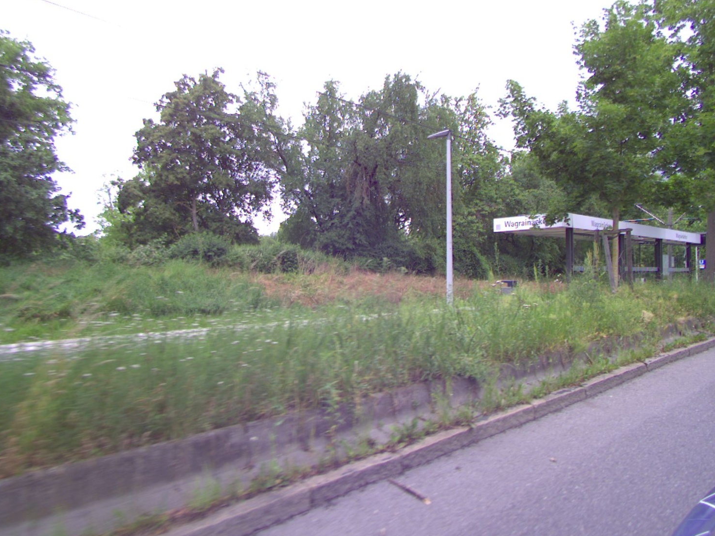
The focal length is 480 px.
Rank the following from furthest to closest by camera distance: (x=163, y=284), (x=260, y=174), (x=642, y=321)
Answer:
(x=260, y=174) > (x=163, y=284) > (x=642, y=321)

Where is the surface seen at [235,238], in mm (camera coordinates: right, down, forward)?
(-7098, -1684, 27609)

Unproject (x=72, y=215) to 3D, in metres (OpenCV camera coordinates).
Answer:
(-11.72, -2.06, 19.15)

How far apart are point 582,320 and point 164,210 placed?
22875 millimetres

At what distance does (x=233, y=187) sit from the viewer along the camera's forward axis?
103ft

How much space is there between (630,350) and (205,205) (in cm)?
2366

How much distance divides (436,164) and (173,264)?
14898 millimetres

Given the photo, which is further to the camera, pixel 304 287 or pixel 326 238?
pixel 326 238

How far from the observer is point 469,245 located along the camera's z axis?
33325 mm

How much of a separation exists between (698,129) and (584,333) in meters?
6.38

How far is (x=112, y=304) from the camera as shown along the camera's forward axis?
15799 millimetres

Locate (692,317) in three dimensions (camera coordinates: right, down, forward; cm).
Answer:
(680, 96, 1032)

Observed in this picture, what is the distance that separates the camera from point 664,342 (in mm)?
8605

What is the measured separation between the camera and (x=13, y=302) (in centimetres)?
1427

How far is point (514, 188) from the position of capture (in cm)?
3571

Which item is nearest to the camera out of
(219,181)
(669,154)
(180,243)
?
(669,154)

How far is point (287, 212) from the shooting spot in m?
31.3

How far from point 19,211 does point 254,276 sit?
9972 mm

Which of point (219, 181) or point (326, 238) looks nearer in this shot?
point (219, 181)

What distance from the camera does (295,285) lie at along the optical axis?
2213 cm

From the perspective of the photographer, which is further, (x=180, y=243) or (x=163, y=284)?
(x=180, y=243)

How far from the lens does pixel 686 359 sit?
811 centimetres

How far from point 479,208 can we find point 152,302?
83.2 ft
